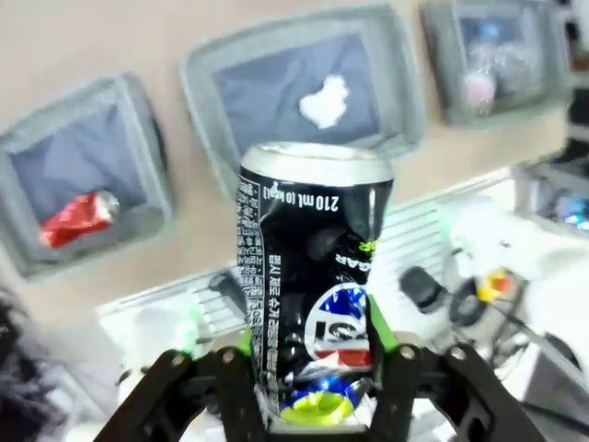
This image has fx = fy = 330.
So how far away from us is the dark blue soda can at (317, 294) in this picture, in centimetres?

11.0 cm.

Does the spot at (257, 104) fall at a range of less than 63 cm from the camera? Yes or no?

Yes.

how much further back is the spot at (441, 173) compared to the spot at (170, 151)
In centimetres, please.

Depth difference is 10.4 cm.

